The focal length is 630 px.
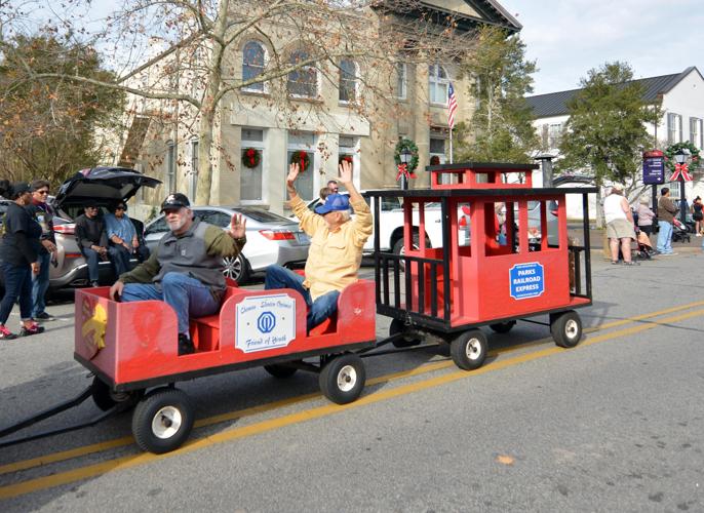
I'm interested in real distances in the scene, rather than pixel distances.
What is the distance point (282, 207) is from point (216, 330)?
1749cm

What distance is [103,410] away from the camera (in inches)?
185

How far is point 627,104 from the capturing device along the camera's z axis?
2925cm

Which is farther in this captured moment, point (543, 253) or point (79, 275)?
point (79, 275)

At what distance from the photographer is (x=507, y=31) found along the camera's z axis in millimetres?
27719

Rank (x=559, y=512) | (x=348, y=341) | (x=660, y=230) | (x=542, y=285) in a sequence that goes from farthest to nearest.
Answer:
(x=660, y=230)
(x=542, y=285)
(x=348, y=341)
(x=559, y=512)

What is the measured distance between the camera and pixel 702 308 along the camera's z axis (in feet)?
29.9

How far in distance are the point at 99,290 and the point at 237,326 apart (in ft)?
4.10

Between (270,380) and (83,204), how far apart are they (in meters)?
5.72

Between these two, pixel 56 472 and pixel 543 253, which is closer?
pixel 56 472

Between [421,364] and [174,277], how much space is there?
276cm

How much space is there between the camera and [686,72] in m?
47.5

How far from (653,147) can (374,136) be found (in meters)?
15.9

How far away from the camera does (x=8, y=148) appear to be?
1605 centimetres

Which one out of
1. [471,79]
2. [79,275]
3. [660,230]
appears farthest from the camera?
[471,79]

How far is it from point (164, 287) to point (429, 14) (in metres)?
23.1

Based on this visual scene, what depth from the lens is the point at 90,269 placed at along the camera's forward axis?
980cm

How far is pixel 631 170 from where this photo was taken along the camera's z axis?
97.2 feet

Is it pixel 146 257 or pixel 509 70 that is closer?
pixel 146 257

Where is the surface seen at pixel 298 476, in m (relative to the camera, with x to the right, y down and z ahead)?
(-0.32, 1.29, 3.68)

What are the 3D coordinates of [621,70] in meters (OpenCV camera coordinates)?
(12.96, -8.96, 30.25)

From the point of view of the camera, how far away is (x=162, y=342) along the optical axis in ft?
13.1

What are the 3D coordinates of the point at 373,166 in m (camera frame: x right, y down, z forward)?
(0.81, -3.44, 24.11)
